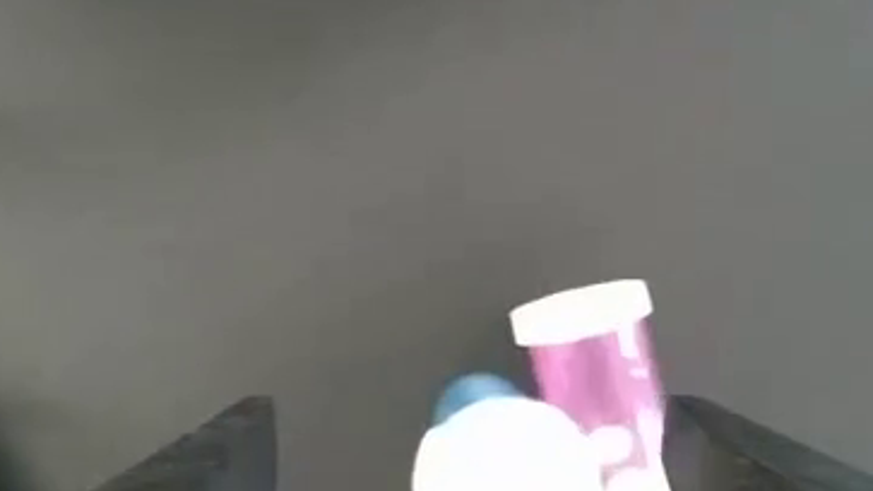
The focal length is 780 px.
Query: Give the straight-line distance between the white cap located at (506, 487) and the tool tip. Give it in centimetres. Tell me briefly.
Result: Distance is 1.5 cm.
